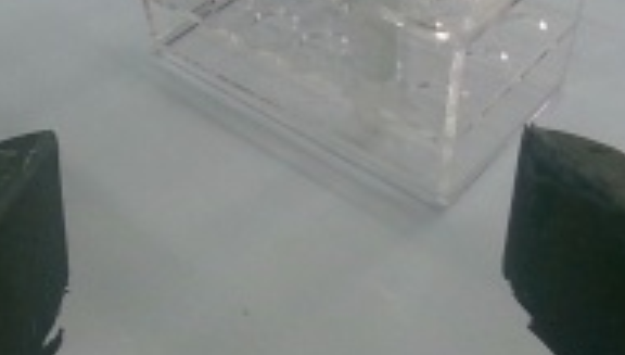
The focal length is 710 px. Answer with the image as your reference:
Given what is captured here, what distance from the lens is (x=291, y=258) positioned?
0.234 metres

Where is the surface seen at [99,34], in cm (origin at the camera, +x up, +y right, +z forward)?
(6.8, -10.1, 32.6)

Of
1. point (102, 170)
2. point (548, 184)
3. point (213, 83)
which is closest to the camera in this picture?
point (548, 184)

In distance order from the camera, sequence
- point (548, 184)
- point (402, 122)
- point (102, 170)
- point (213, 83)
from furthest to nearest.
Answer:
point (213, 83) → point (102, 170) → point (402, 122) → point (548, 184)

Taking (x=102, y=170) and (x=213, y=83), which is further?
(x=213, y=83)

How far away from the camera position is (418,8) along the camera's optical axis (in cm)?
21.0

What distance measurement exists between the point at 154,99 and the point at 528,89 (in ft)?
0.488

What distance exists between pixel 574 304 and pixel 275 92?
211 mm

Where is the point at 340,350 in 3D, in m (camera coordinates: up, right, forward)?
(-0.051, 0.008, 0.211)

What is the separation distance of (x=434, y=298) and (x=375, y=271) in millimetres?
20

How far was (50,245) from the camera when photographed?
0.092 m

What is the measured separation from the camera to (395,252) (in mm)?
235

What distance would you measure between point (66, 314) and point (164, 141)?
82mm

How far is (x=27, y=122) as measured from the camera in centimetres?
28.6

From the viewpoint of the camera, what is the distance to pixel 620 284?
86 millimetres

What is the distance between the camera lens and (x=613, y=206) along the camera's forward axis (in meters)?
0.087

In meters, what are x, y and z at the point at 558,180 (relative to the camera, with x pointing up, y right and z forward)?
(0.000, 0.032, 0.097)

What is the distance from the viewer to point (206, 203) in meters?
0.252

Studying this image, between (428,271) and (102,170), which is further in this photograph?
(102,170)

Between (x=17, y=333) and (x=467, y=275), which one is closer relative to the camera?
(x=17, y=333)

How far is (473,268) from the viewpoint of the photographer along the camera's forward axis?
0.754 feet

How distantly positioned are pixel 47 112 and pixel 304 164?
0.376ft
